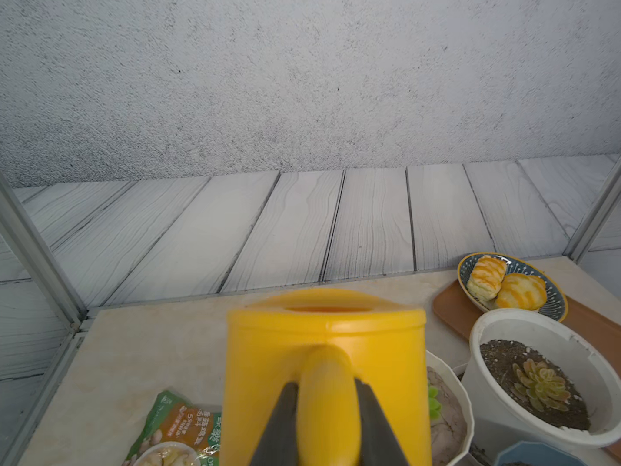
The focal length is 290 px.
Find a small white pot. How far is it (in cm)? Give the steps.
Location: (506, 424)
Opposite edges: (537, 313), (551, 445)
Size in the image = sqrt((551 - 537)^2 + (445 - 313)^2) = 133 px
Real size ≈ 16.8 cm
Distance = focal length * real size / size in the image = 290 * 16.8 / 133 = 36.6 cm
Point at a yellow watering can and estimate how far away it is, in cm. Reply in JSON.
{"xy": [327, 406], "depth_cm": 6.3}
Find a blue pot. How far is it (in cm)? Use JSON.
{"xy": [532, 453], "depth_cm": 31.3}
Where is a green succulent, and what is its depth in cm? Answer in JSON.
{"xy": [541, 387], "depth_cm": 36.9}
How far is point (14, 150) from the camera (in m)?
0.422
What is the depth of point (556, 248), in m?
0.755
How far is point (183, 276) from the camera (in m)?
0.595
